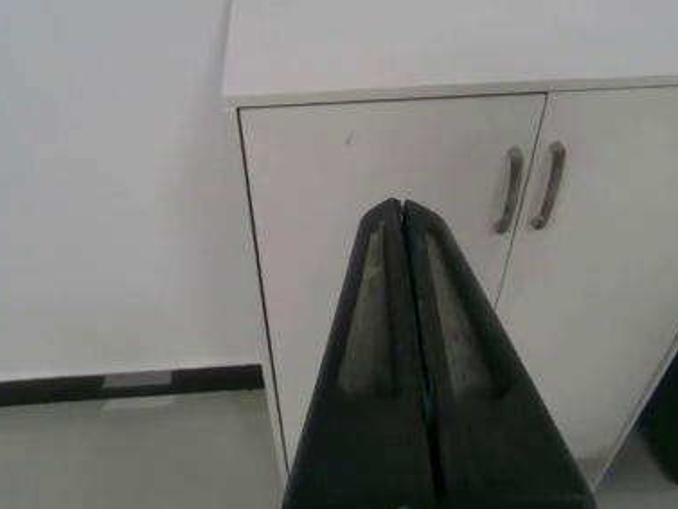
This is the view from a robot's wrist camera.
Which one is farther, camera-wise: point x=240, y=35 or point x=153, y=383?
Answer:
It's point x=153, y=383.
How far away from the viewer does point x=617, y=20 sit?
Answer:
Point x=617, y=20 sits about 51.9 cm away.
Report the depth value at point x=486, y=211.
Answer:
Roughly 50.6 cm.
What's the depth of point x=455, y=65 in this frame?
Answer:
I'd estimate 44.8 cm.
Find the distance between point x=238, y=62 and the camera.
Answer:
Roughly 45.3 cm from the viewpoint.
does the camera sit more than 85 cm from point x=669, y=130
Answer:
nope
